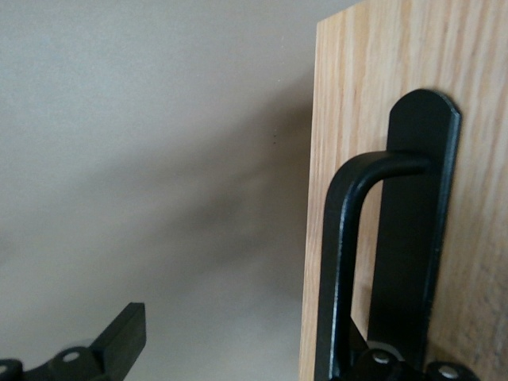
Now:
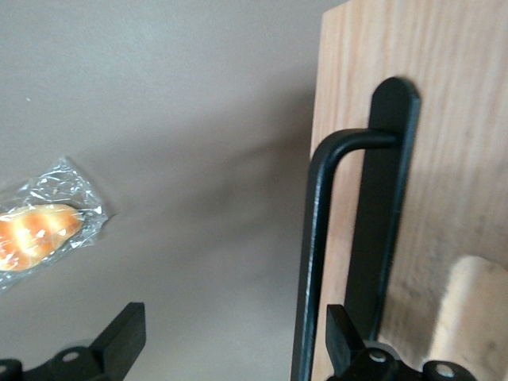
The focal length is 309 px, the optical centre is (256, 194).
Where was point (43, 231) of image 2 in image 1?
out of view
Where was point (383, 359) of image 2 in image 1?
on the gripper
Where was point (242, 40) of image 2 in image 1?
[127, 55]
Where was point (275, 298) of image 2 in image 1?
[206, 342]
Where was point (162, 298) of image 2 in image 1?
hidden
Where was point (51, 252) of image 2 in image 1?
out of view
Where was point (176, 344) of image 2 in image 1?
out of view
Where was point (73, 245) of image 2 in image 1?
out of view
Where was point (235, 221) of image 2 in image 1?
[145, 260]
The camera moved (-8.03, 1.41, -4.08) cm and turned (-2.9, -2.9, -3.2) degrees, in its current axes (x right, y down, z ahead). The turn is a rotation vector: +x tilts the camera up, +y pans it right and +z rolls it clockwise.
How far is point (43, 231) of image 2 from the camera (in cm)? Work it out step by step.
Match in image 1: out of view, so can't triangulate
Estimated depth ~ 30.4 cm
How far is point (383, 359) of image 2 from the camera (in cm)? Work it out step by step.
Match in image 1: it moves with the camera, so can't triangulate
Estimated depth ~ 10.1 cm
